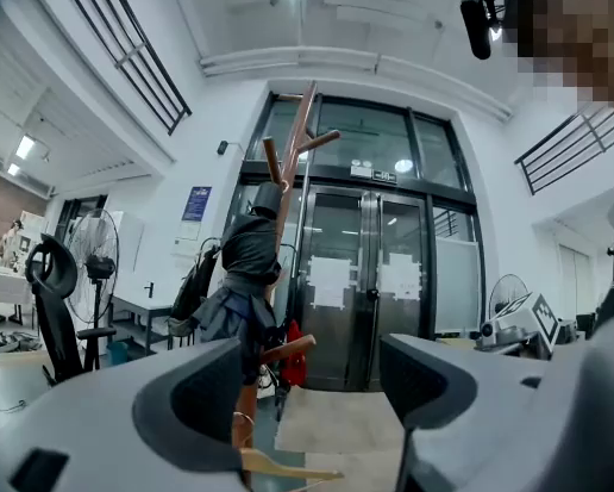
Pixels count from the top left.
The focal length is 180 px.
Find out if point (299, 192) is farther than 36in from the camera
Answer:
Yes
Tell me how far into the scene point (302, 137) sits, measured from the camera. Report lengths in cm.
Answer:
The camera is 36.2cm from point (302, 137).
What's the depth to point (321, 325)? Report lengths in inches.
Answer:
71.3in.
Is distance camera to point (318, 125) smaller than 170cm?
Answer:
No
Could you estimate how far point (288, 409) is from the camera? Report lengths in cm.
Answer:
I'd estimate 122.7cm.
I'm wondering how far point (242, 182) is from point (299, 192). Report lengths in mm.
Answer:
About 807mm.
